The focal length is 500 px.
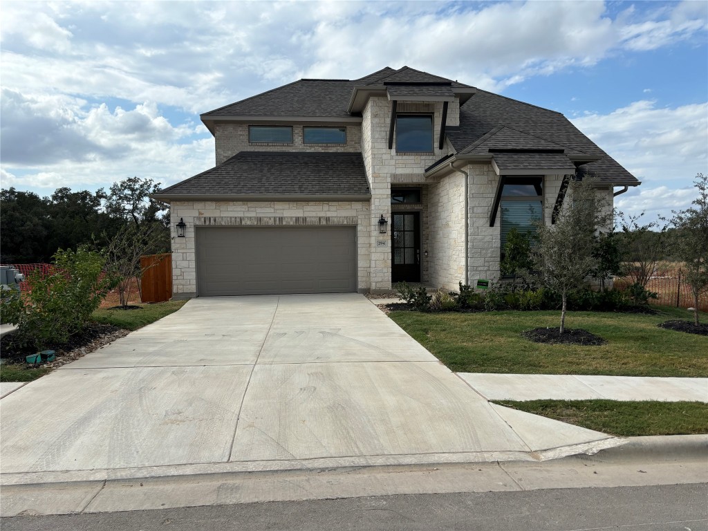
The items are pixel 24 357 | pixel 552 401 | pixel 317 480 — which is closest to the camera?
pixel 317 480

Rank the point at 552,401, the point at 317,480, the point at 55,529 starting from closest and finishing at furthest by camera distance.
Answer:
the point at 55,529, the point at 317,480, the point at 552,401

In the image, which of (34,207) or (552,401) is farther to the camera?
(34,207)

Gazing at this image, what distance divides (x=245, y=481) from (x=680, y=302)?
15.1m

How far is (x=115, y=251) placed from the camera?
13.6 metres

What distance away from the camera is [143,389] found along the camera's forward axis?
601cm

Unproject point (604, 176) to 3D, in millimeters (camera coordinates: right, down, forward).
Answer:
(7556, -2678, 14969)

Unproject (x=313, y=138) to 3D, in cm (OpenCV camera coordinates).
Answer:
(-145, -455, 1780)

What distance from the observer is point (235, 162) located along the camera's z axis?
1667cm

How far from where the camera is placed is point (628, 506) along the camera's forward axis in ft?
12.0

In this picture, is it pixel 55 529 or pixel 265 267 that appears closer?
pixel 55 529

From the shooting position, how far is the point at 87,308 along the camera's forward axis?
344 inches

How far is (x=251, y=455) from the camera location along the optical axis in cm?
436

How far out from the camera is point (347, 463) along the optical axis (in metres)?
4.24

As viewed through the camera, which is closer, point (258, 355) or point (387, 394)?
point (387, 394)

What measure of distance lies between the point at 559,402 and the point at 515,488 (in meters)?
1.98

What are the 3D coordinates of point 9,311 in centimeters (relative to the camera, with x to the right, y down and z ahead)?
(-519, 69, 748)

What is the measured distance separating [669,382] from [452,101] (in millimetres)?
11504

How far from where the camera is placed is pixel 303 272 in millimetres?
15945

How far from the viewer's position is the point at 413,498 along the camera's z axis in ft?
12.3

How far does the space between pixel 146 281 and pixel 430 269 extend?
9.19m

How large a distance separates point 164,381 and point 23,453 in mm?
2016

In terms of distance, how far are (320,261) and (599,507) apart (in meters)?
12.8
